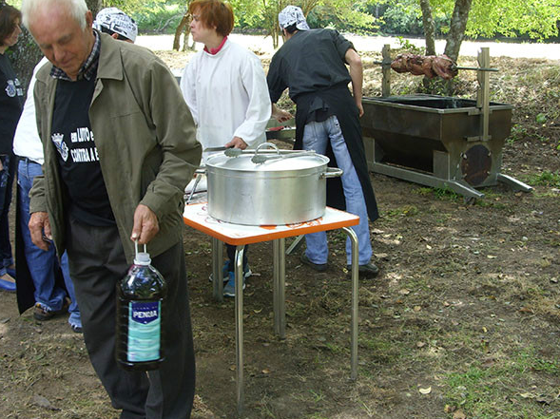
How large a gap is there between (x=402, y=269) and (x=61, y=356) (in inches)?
107

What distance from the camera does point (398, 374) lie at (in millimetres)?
3927

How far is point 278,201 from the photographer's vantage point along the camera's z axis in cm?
336

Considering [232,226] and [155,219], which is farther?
[232,226]

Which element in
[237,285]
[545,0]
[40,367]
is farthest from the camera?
[545,0]

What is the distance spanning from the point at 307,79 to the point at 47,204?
9.31 feet

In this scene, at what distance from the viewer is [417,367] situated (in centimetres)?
401

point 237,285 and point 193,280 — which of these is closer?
point 237,285

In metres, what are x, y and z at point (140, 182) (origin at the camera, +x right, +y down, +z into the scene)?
(-0.51, -0.10, 2.57)

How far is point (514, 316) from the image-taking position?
464 centimetres

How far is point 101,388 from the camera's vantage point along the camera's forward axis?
3.77 m

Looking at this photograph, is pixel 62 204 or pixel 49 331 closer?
pixel 62 204

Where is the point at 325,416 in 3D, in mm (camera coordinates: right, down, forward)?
(223, 1018, 3499)

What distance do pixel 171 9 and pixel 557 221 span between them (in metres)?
62.0

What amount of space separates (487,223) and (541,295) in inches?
73.2

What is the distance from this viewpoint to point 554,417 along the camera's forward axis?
344 cm

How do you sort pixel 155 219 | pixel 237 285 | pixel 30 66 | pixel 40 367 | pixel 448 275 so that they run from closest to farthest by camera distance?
pixel 155 219
pixel 237 285
pixel 40 367
pixel 448 275
pixel 30 66

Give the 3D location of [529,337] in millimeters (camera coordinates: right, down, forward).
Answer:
(1507, 776, 4332)

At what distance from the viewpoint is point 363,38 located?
1291 inches

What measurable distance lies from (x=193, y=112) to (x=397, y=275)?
2050 mm

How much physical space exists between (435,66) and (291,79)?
286 cm

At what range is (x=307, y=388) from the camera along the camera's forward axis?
149 inches

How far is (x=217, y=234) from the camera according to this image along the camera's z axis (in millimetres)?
3364
